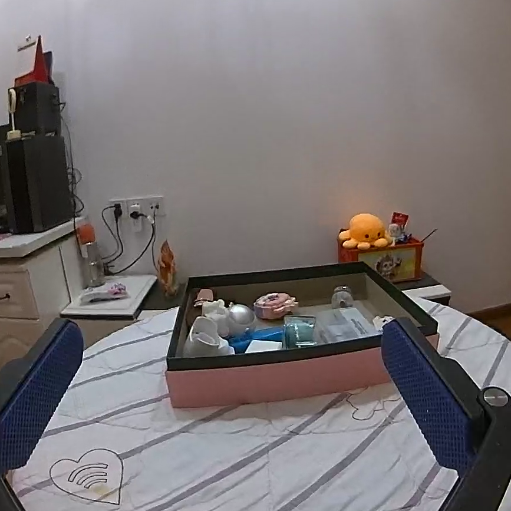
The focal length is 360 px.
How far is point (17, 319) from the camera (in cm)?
107.7
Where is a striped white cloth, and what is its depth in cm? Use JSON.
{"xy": [314, 493], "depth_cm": 20.1}
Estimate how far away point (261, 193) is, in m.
1.523
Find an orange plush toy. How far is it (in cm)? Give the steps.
Location: (366, 233)
Endpoints: (365, 213), (365, 250)
Apparent size = 250 - 213 = 37 px
Actual size ≈ 14.2 cm
Depth = focal length · actual size / apparent size = 360 · 14.2 / 37 = 138.2 cm
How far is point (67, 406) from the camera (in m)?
0.313
